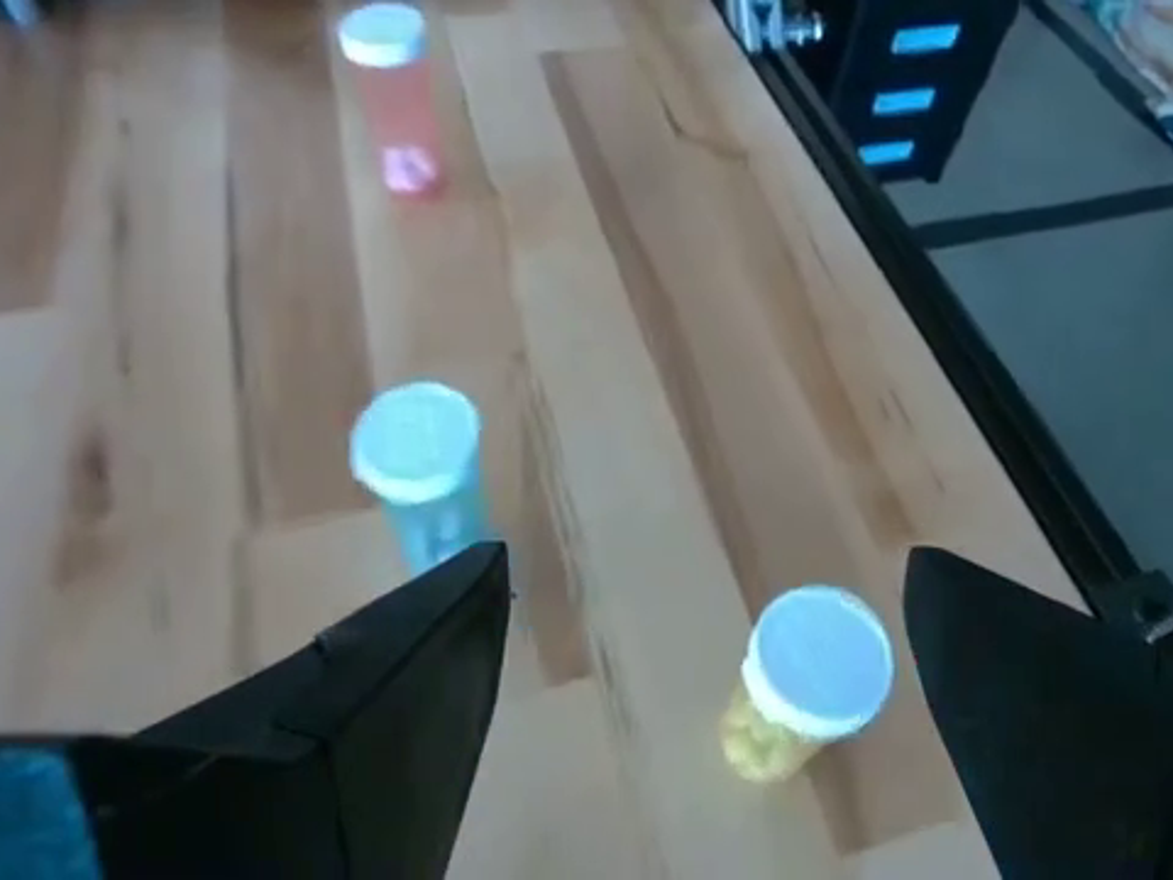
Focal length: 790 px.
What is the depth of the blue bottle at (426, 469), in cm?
16.1
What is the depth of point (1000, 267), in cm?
158.9
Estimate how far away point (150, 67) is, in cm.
33.6
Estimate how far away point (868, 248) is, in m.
0.300
